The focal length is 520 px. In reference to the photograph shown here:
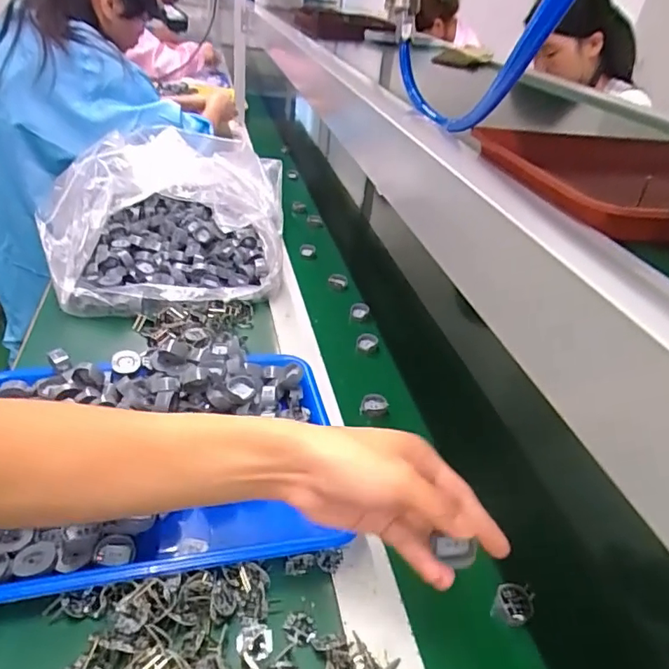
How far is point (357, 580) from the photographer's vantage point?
1.374 feet

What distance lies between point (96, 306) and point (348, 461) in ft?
1.51

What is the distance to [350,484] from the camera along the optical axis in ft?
1.07

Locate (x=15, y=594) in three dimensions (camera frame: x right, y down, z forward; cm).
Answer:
(-21.3, 17.3, 34.9)

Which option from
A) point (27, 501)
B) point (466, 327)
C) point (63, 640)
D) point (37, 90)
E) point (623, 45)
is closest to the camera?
point (27, 501)

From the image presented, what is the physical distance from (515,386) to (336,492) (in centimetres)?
154.8

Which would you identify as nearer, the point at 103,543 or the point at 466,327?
the point at 103,543

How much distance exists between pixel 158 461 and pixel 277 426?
0.08 m

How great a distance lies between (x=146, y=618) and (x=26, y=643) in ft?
0.26

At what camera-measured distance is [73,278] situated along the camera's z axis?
0.66 meters

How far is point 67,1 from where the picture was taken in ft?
3.11

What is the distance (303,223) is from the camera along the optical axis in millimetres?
1003

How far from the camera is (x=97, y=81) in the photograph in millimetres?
967

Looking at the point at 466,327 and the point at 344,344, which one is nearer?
the point at 344,344

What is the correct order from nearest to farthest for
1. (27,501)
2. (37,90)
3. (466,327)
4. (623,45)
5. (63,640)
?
(27,501), (63,640), (37,90), (623,45), (466,327)

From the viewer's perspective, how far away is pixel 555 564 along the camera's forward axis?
1064 mm

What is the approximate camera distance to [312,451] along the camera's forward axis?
1.079 feet

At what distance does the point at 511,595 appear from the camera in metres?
0.42

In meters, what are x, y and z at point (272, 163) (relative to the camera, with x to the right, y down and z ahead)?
(-0.121, -0.332, 1.020)

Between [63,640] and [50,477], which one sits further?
[63,640]

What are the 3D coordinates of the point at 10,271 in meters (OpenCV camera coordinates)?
(-0.725, -0.140, 1.171)

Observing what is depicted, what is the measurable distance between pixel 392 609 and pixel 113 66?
100.7cm

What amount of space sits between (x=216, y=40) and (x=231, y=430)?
91.93 inches
